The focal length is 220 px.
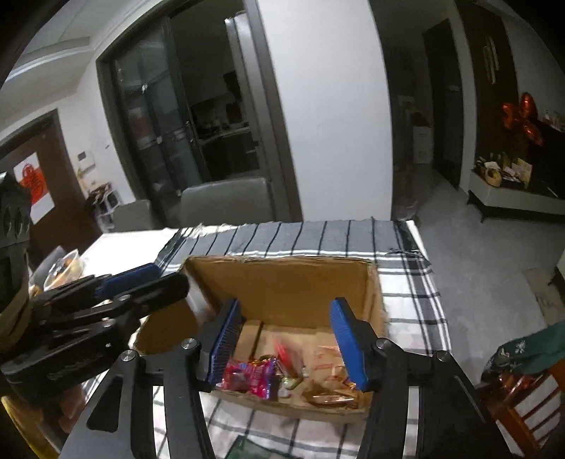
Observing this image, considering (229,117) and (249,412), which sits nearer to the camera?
(249,412)

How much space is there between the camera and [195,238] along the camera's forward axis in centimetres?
62.1

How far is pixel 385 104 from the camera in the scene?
2.939ft

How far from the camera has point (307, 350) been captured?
0.283 metres

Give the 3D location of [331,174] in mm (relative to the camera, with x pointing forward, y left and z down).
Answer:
(1236, -273, -412)

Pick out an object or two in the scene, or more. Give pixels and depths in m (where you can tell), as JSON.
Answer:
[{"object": "red snack packet", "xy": [286, 355], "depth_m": 0.275}, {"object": "bowl", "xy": [67, 264]}, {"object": "pink packet", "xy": [251, 375], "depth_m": 0.241}, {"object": "open cardboard box", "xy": [282, 279], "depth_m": 0.252}]

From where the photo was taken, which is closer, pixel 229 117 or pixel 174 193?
pixel 174 193

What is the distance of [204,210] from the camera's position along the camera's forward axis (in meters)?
0.697

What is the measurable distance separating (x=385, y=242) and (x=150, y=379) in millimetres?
476

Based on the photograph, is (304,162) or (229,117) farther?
(229,117)

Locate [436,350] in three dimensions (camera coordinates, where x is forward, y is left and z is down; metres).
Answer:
(0.232, -0.220, 0.155)

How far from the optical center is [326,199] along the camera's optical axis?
1352 millimetres

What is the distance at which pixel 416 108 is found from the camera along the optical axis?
2.341 m

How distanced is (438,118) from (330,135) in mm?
2280

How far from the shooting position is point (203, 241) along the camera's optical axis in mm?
598

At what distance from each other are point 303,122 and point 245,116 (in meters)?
2.630

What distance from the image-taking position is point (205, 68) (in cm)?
246.4

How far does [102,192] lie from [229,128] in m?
2.396
